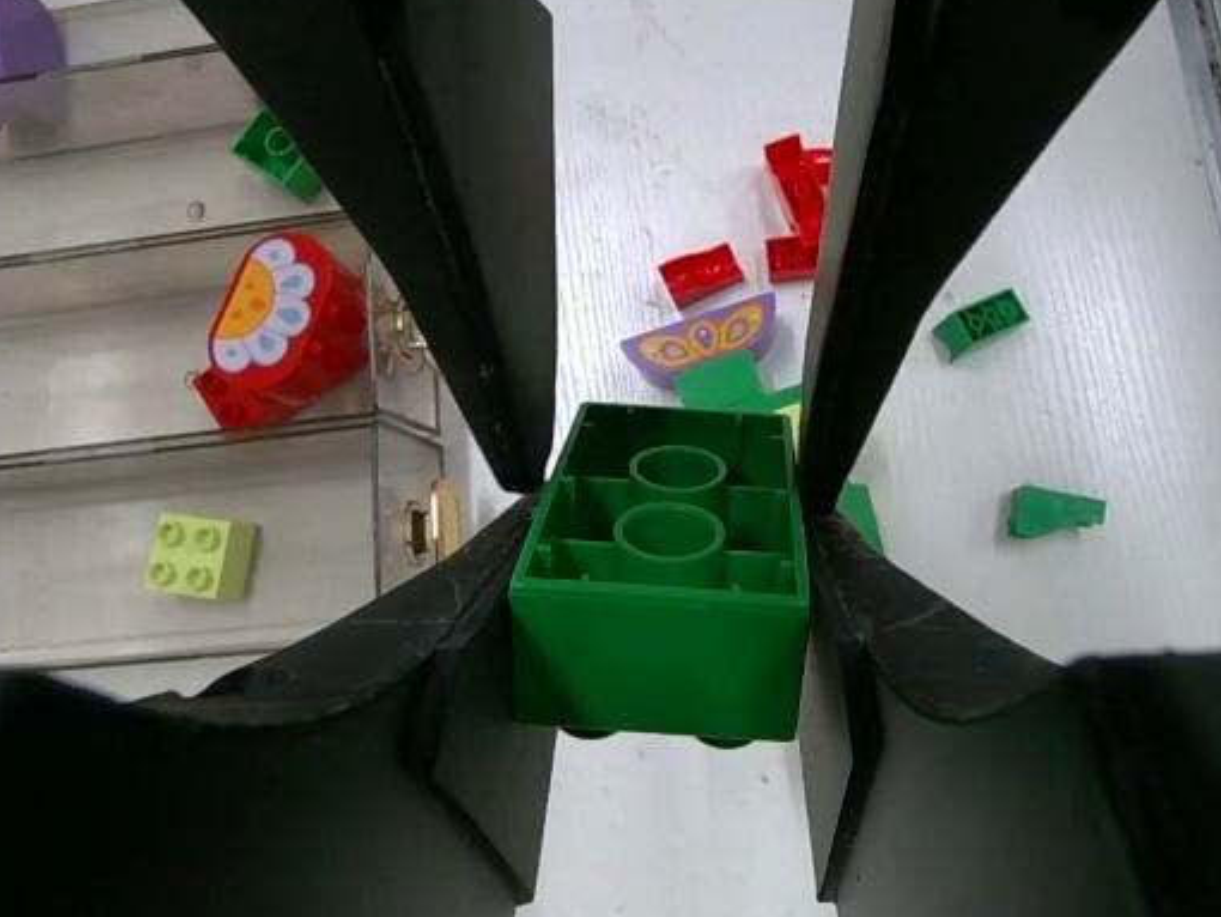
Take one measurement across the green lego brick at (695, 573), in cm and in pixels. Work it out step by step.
True span ~ 3.2 cm
Endpoints: (517, 563), (806, 580)
Span in the image = sqrt((806 - 517)**2 + (580 - 563)**2) = 289 px
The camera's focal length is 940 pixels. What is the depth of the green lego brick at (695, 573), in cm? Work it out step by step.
Depth = focal length * true span / span in the image = 940 * 3.2 / 289 = 10.4 cm
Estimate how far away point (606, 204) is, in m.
0.41
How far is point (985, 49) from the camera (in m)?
0.07
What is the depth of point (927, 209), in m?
0.08
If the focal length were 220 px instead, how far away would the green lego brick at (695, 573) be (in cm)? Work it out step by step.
Depth = focal length * true span / span in the image = 220 * 3.2 / 289 = 2.4 cm
